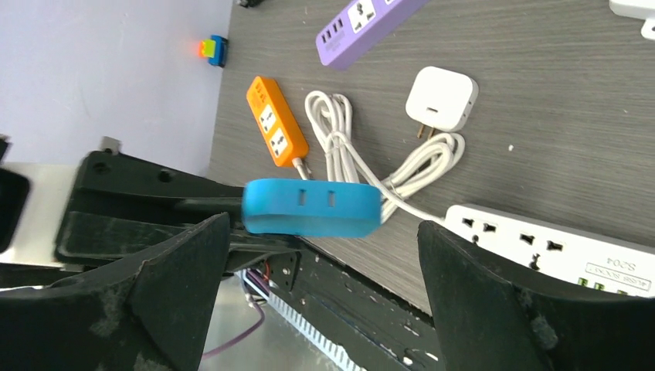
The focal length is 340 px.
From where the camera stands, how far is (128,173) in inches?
7.22

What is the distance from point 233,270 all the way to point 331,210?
0.374 ft

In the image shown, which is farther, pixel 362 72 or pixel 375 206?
pixel 362 72

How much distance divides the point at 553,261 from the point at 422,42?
0.254 metres

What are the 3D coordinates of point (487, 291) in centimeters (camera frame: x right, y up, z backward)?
(4.0, -2.7, -8.5)

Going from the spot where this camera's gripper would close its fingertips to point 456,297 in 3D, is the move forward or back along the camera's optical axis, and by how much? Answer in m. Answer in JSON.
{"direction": "back", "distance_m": 0.045}

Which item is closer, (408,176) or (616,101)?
(616,101)

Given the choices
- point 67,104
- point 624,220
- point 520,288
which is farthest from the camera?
point 67,104

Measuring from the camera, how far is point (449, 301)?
4.30 inches

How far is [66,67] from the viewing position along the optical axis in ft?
1.855

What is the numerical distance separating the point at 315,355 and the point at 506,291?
46.8cm

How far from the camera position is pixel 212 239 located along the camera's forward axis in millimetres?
127

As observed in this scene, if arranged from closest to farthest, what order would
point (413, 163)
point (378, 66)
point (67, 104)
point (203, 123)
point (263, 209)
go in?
point (263, 209) < point (413, 163) < point (378, 66) < point (67, 104) < point (203, 123)

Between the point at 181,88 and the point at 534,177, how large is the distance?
2.207 feet

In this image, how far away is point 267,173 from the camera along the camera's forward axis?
57.7 centimetres

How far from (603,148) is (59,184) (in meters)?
0.373

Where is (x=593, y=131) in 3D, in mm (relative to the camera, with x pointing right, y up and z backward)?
(209, 44, -262)

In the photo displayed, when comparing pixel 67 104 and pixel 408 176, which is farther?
pixel 67 104

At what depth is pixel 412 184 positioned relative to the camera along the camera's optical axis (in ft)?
1.132

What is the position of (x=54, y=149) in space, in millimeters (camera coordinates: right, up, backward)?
(-489, 66, -587)

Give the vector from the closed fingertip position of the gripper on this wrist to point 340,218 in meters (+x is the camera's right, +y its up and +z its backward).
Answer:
(0.008, 0.003, 0.004)

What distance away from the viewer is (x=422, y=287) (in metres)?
0.367

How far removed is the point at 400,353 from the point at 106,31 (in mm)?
700

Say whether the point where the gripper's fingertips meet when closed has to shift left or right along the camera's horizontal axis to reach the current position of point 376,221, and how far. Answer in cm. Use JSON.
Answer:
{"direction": "right", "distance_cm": 2.5}

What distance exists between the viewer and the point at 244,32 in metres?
0.632

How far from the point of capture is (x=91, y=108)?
607mm

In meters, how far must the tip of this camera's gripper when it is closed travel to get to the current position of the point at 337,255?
0.317
